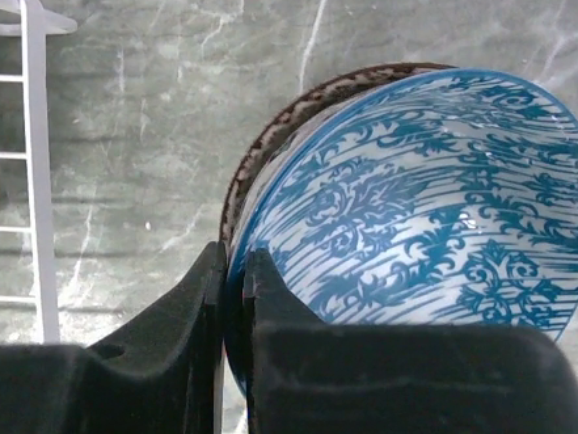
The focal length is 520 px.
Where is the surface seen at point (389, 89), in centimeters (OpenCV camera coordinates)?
(2.7, -3.4, 13.9)

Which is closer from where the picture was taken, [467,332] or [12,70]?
[467,332]

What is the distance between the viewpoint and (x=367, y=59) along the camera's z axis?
0.211 m

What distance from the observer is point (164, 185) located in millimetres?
222

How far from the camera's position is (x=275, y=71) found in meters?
0.211

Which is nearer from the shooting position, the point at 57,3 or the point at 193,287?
the point at 193,287

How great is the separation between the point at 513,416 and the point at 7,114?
0.231 metres

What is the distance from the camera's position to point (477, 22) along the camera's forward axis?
208 millimetres

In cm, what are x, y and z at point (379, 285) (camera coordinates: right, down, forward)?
(3.1, 2.3, 18.2)

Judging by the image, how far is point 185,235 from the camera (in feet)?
0.749

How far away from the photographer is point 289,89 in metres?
0.213

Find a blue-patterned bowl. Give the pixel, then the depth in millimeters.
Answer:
(434, 211), 182 millimeters

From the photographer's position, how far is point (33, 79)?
0.525 feet

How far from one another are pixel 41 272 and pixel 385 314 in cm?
12.3

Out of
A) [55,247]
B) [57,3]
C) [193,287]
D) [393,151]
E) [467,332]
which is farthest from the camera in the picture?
[55,247]

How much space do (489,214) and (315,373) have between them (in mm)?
164

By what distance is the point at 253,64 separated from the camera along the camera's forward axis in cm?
21.0

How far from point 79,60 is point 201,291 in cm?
14.8
